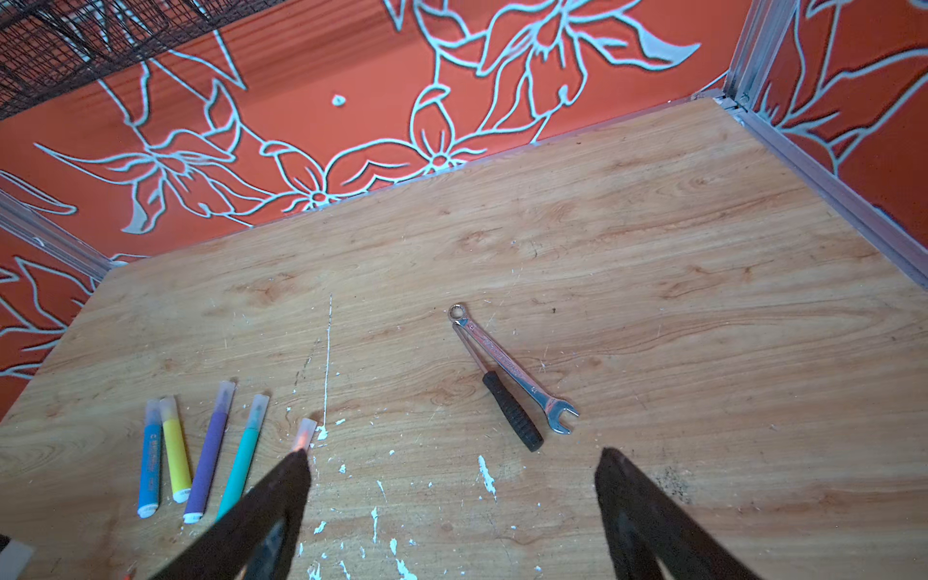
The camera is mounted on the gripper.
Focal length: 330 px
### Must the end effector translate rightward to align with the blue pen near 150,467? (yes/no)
No.

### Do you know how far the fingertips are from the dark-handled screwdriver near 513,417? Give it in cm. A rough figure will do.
20 centimetres away.

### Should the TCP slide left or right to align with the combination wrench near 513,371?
Right!

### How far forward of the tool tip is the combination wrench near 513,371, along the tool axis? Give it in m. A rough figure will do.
Roughly 0.18 metres.

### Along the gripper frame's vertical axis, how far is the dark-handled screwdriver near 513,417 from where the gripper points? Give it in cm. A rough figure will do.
Move the gripper 13 centimetres down.

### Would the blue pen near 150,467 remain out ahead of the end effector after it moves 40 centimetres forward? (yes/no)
No.

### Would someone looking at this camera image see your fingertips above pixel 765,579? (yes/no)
Yes.

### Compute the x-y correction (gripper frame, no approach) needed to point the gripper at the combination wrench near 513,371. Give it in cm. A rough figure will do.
It's 6 centimetres right and 13 centimetres down.

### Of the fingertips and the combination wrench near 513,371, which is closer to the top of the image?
The combination wrench near 513,371 is nearer the top of the image than the fingertips.

